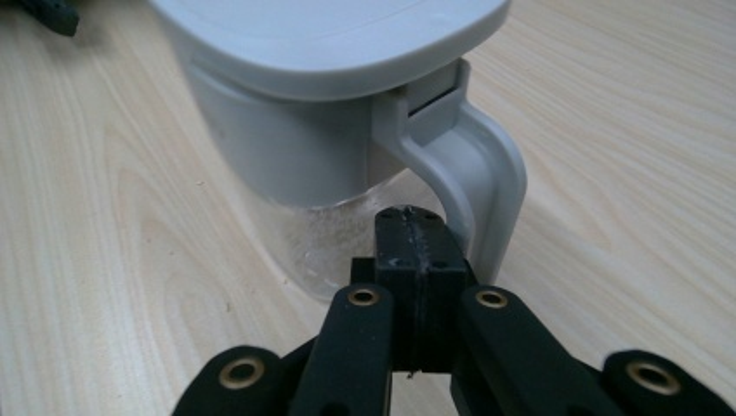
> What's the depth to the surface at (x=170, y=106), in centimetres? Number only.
24.0
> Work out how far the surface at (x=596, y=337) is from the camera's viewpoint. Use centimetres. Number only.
14.8
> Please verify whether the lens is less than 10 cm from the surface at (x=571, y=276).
Nope
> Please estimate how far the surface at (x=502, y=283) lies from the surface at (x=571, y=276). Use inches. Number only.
1.2
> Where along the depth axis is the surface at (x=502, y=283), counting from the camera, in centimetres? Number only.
16.2
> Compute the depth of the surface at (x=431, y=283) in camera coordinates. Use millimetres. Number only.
77
